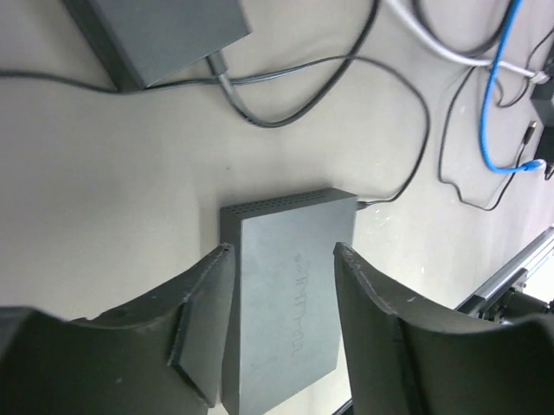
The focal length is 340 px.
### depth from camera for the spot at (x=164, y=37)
around 12.6 cm

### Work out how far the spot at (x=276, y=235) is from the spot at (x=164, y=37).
around 12.2 cm

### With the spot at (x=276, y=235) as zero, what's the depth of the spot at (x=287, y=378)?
around 4.8 cm

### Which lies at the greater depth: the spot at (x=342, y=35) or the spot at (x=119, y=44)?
the spot at (x=342, y=35)

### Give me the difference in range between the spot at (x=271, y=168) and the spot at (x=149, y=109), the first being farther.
around 5.7 cm

